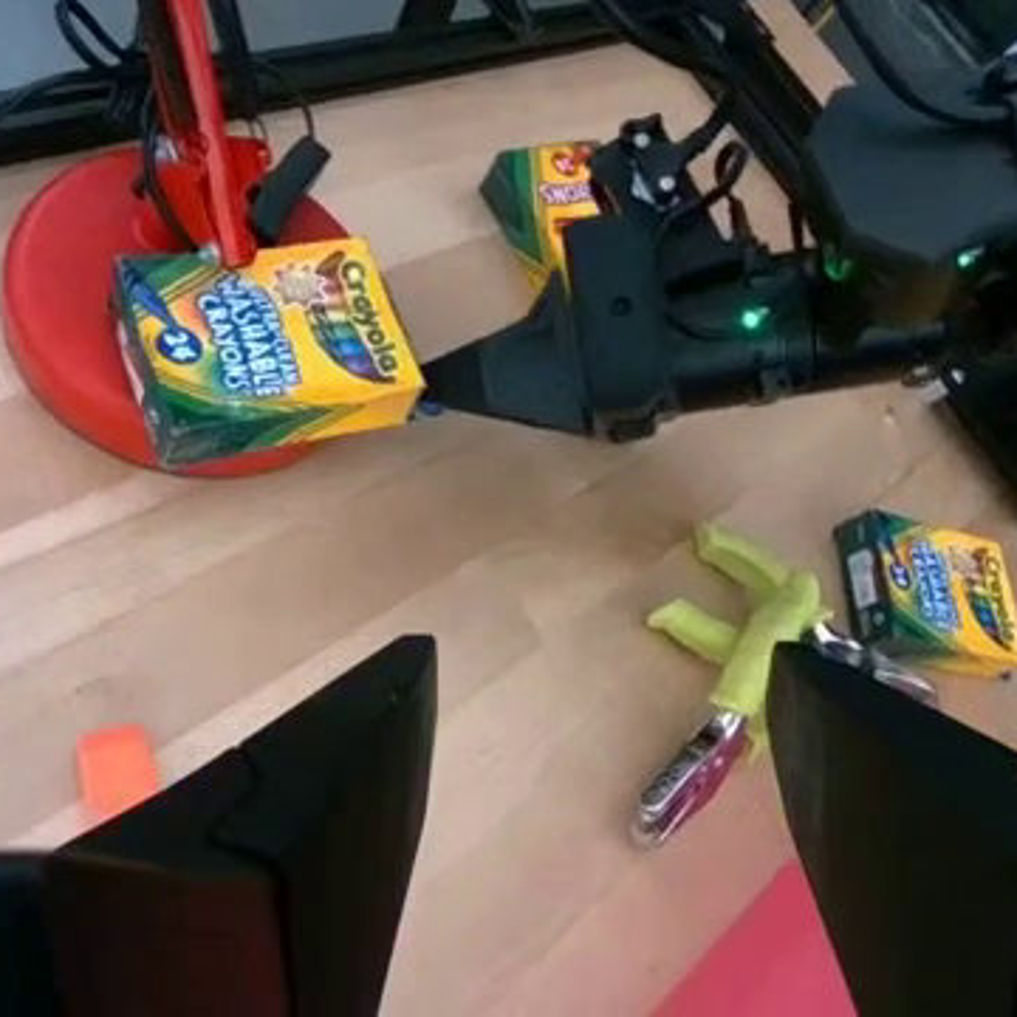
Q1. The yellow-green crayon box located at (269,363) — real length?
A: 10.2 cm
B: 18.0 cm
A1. A: 10.2 cm

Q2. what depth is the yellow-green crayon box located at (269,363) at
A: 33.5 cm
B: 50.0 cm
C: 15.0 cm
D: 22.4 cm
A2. A: 33.5 cm

